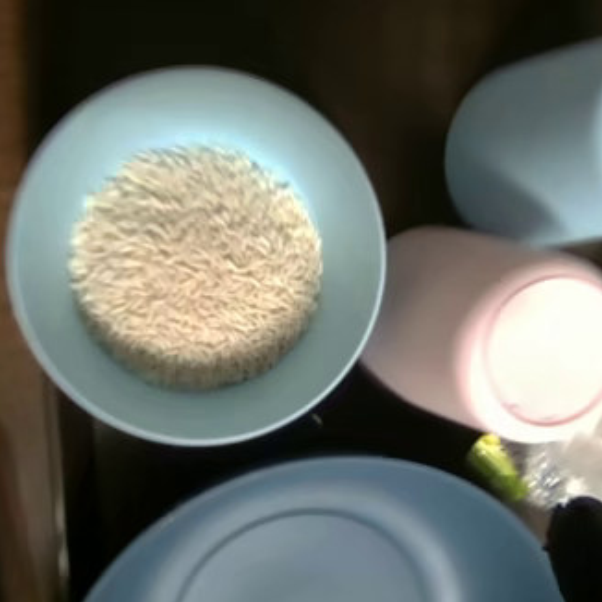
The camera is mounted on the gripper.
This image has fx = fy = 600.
Prompt: My fingers vs the bowl at <176, 106>: how far apart, left to right in cm?
Response: 3.1 centimeters to the left

Prompt: Depth estimate for the bowl at <176, 106>, please. Measure in cm.
Response: approx. 20.1 centimeters

